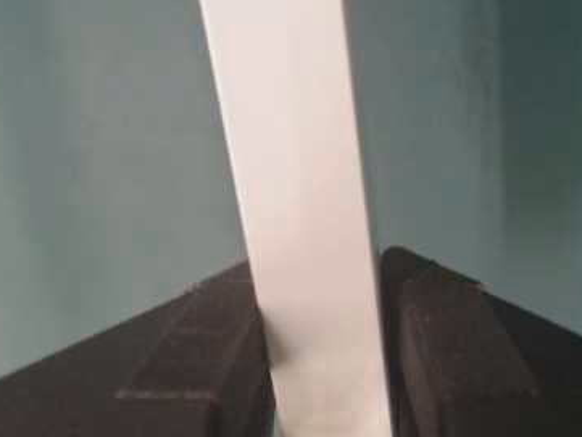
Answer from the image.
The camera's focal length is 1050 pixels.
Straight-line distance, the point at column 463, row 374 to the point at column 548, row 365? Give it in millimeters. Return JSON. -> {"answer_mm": 8}
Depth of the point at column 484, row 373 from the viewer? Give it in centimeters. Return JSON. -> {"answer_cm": 9.7}
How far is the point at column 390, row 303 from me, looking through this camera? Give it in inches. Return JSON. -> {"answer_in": 5.3}
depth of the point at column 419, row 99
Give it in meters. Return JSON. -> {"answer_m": 0.281}
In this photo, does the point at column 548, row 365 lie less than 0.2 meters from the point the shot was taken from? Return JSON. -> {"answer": true}
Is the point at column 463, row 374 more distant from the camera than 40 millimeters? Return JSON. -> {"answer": true}
